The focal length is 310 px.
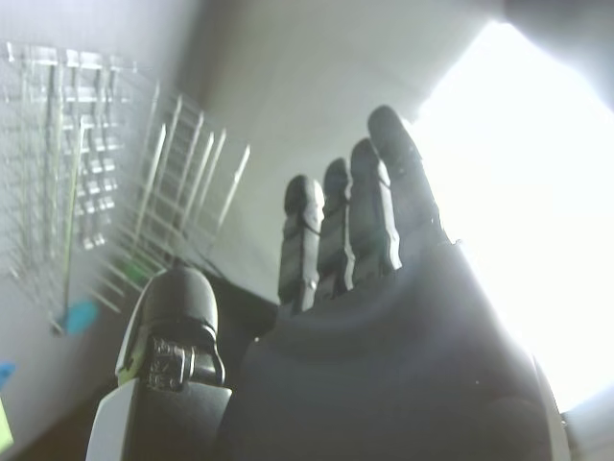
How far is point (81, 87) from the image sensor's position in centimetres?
28.2

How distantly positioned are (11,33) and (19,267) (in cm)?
24.7

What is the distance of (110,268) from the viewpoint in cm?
47.8

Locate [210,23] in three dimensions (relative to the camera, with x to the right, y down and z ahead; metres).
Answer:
(-0.135, -0.255, 0.365)

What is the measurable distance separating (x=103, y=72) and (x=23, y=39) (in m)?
0.07

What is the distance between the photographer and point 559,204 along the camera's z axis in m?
0.42

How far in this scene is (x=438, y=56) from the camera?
0.37 m

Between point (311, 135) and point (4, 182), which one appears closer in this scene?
point (4, 182)

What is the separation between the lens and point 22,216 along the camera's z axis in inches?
12.12

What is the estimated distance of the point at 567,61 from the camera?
0.34m

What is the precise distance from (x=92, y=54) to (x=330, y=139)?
0.27m

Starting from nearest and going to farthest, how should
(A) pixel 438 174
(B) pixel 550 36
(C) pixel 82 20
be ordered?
(C) pixel 82 20
(B) pixel 550 36
(A) pixel 438 174

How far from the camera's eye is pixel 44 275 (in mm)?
365

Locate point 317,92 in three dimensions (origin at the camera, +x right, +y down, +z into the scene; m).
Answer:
(-0.010, -0.194, 0.414)

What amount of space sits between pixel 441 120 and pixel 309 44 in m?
0.19

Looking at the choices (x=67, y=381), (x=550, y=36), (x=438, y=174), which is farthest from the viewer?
(x=67, y=381)

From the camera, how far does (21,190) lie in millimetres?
292

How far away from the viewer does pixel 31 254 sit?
0.34 meters

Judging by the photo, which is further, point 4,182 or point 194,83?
point 194,83

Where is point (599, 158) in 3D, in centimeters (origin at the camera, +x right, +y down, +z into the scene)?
(34.2, -10.0, 38.1)

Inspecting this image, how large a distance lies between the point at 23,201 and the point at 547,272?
0.68 m

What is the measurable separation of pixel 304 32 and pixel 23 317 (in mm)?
503

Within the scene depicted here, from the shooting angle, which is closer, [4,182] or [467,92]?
[4,182]
